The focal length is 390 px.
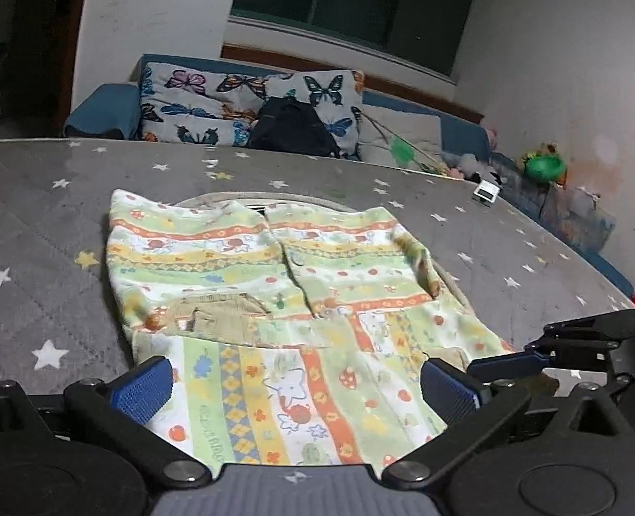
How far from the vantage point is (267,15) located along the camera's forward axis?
2343mm

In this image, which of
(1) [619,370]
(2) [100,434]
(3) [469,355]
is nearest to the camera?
(2) [100,434]

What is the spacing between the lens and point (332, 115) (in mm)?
1910

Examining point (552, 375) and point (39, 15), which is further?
point (39, 15)

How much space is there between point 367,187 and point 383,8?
2.732 m

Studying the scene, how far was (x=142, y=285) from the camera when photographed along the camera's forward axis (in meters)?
0.253

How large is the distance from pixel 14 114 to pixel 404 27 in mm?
3468

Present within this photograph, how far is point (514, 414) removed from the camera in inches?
3.23

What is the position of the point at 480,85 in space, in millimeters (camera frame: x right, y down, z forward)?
(1319, -1381, 2693)

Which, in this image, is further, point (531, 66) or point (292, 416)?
point (531, 66)

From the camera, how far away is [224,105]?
1.687m

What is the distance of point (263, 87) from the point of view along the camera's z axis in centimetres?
174.9

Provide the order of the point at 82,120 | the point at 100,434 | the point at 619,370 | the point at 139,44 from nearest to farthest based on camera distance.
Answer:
the point at 100,434 < the point at 619,370 < the point at 82,120 < the point at 139,44

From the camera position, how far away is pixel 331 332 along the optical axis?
0.844 feet

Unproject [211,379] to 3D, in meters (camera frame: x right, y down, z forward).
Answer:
(-0.056, 0.064, 0.192)

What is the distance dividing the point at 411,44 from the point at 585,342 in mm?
3200

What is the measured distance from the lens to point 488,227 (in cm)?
60.7

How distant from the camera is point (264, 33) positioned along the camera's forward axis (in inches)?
85.58

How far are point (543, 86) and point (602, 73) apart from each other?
493mm

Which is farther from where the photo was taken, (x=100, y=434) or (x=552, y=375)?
(x=552, y=375)

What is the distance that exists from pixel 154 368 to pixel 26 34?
420.9cm

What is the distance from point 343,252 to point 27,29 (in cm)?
409.9

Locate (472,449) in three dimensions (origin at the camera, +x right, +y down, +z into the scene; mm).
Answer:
(32, 38, 67)
